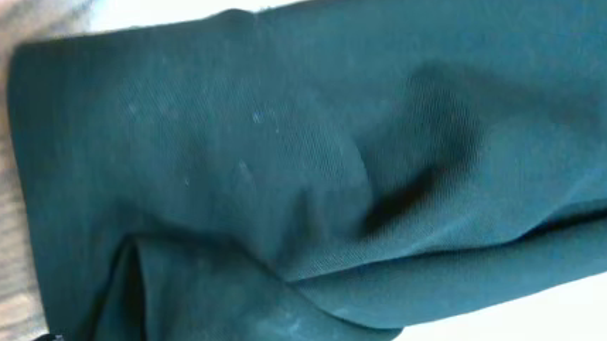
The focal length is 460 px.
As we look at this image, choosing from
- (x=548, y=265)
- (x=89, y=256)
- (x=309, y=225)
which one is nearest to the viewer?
(x=89, y=256)

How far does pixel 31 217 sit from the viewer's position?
0.156 metres

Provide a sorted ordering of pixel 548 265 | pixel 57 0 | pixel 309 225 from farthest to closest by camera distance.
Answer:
pixel 548 265, pixel 309 225, pixel 57 0

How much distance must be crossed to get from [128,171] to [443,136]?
4.98 inches

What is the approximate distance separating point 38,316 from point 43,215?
4.3 centimetres

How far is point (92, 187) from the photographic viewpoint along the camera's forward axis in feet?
0.531

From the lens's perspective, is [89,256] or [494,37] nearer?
[89,256]

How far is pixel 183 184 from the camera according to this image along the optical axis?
17.4cm

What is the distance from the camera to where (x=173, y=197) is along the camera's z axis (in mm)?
174

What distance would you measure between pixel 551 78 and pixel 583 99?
0.063 feet

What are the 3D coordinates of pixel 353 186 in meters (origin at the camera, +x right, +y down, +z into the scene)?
(0.020, 0.007, 0.195)

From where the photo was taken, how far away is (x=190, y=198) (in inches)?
6.96

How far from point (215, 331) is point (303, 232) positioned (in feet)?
0.177

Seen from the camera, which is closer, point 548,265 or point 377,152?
point 377,152

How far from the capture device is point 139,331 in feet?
0.574

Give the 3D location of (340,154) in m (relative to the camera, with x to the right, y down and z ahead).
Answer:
(0.014, -0.006, 0.192)

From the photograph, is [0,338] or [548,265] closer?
[0,338]

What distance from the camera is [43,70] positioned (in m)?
0.146

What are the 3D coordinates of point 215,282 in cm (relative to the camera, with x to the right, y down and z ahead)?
(-3.5, 4.5, 18.0)

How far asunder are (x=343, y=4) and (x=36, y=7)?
0.108m

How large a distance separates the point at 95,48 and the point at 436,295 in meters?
0.177

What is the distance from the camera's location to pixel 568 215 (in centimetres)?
23.3

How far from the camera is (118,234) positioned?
0.559 ft
